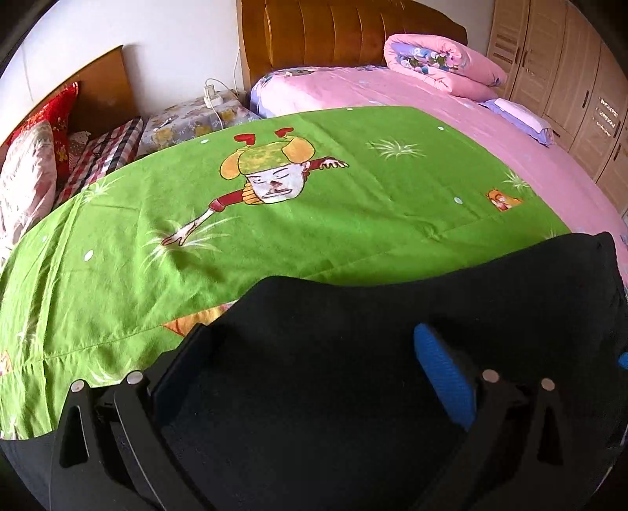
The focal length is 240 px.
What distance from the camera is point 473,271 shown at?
0.13m

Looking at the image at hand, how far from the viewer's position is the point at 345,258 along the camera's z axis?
148mm

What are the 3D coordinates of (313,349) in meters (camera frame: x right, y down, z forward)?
(0.000, 0.041, 0.105)

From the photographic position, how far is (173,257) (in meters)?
0.15

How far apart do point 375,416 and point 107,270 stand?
0.20 meters

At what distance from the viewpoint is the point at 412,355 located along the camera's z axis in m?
0.10

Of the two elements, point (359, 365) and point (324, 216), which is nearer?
point (359, 365)

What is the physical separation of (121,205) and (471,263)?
311 millimetres

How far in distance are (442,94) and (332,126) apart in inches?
35.87

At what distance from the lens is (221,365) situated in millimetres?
102

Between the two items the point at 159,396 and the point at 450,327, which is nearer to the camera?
the point at 159,396

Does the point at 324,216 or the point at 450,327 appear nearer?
the point at 450,327

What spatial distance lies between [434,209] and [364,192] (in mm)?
61

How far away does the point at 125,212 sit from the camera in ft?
0.57

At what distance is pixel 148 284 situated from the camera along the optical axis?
133 mm

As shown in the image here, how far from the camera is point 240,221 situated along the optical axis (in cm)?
16.6

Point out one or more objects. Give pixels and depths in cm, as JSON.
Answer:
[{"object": "green sheet", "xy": [274, 236], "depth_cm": 15.8}, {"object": "black pants", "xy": [392, 315], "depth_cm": 11.5}]

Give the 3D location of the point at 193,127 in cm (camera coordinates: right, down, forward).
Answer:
(-48.7, -53.1, 78.5)
